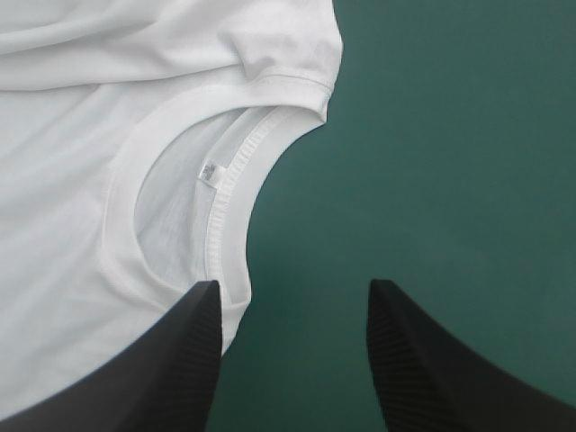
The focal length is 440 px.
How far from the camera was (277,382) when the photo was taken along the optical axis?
0.952 feet

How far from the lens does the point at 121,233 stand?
29.6 centimetres

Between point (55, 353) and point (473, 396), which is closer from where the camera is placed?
point (473, 396)

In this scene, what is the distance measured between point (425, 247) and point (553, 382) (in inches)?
4.90

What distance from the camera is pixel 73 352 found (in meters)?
0.279

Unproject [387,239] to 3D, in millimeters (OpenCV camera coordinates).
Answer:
(70, 31, 311)

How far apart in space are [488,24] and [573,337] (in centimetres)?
23.7

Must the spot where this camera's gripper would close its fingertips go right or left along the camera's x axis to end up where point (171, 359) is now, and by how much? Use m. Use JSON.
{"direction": "left", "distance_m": 0.022}

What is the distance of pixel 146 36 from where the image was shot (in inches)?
12.49

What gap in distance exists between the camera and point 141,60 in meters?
0.315

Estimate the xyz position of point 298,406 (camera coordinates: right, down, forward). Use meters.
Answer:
(0.007, 0.136, 0.289)

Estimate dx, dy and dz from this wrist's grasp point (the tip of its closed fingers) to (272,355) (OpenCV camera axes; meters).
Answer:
(-0.011, 0.073, 0.170)

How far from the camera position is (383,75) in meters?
0.331

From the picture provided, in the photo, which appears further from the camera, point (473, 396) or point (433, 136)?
point (433, 136)

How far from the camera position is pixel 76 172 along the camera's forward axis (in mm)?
295

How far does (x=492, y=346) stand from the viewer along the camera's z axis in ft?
1.006

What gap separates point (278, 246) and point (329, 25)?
6.57 inches

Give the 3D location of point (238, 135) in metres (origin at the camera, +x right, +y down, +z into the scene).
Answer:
(-0.035, -0.042, 0.314)

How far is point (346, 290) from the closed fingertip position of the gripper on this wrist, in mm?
188

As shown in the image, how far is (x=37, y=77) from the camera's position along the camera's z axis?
0.302 meters

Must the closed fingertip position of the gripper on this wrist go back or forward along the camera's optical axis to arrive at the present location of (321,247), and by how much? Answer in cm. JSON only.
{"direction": "forward", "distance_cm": 18.4}

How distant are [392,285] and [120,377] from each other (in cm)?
6.6

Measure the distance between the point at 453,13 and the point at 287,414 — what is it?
312 millimetres

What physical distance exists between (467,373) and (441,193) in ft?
0.851
